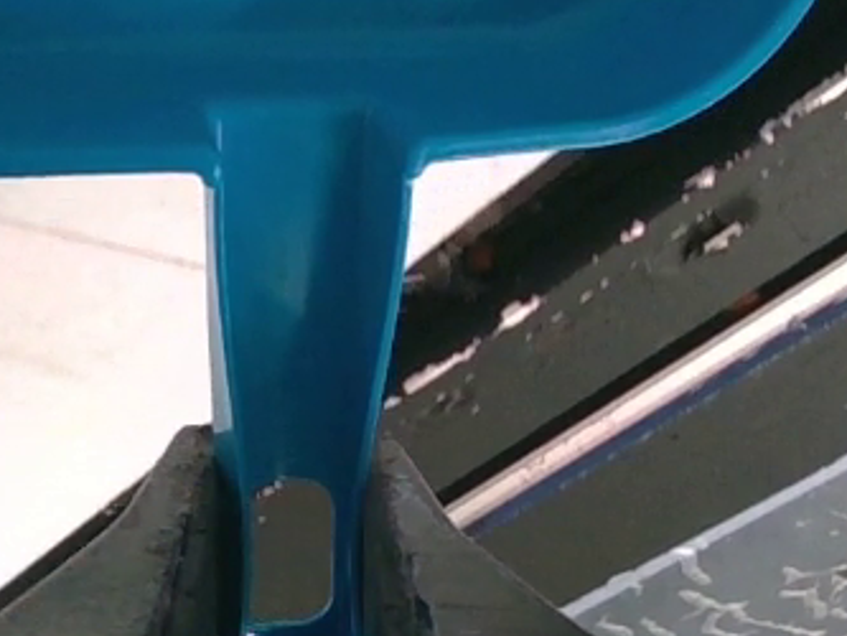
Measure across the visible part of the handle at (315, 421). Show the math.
Physical span ≈ 1.8 cm
Endpoints: (215, 415), (375, 425)
Span in pixels = √((375 - 215)² + (425 - 415)²) = 160 px
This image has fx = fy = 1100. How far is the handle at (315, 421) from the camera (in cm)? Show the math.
Distance from the camera = focal length × physical span / span in pixels = 1100 × 1.8 / 160 = 12.4 cm
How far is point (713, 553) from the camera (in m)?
0.328
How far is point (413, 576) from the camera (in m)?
0.092
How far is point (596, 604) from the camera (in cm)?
34.3
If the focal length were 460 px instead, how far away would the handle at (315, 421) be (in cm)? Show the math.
Distance from the camera = focal length × physical span / span in pixels = 460 × 1.8 / 160 = 5.2 cm
